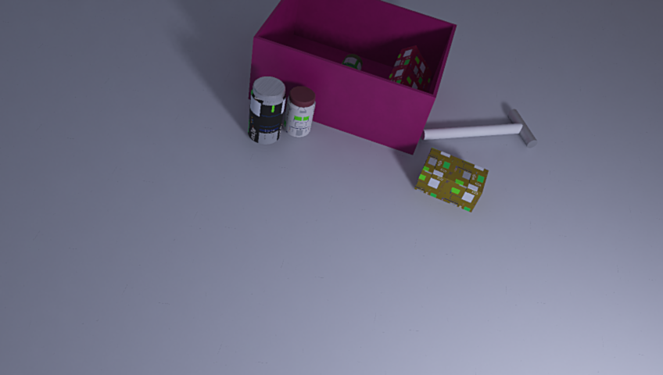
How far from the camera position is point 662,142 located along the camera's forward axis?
4.888ft

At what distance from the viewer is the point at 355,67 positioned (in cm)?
139.4

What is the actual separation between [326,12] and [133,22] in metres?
0.485

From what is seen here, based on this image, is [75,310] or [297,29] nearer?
[75,310]

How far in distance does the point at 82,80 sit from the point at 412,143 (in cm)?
74.4

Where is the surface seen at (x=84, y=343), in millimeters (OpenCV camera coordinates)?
(-385, 242, 890)

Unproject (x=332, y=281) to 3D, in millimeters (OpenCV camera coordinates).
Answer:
(2, 171, 1041)

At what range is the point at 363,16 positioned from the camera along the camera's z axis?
55.78 inches

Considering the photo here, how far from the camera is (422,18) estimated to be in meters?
1.375

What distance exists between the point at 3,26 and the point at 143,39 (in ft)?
1.031

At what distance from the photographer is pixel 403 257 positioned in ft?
3.622

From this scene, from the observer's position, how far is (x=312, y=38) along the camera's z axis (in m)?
1.507

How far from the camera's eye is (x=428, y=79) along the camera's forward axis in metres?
1.393

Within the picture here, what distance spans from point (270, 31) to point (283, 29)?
0.384ft

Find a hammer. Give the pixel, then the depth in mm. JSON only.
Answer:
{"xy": [485, 130], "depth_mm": 1363}

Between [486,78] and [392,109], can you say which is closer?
[392,109]

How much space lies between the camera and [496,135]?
139.2 cm

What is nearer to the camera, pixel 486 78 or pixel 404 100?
pixel 404 100
